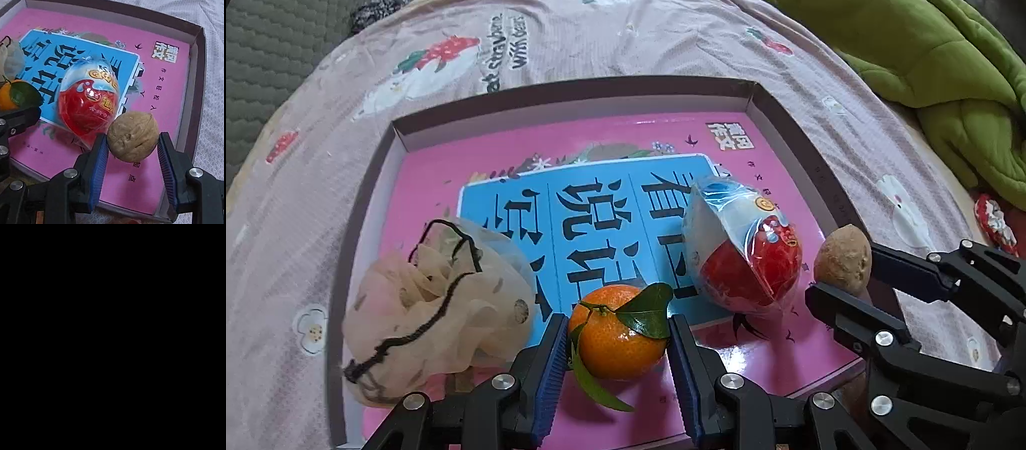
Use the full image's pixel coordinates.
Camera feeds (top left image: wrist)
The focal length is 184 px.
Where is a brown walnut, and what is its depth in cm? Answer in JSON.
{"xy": [132, 136], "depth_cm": 10.4}
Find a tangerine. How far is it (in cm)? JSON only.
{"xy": [7, 97], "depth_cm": 12.3}
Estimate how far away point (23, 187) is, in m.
0.060
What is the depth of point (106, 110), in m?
0.129
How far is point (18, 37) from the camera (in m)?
0.216
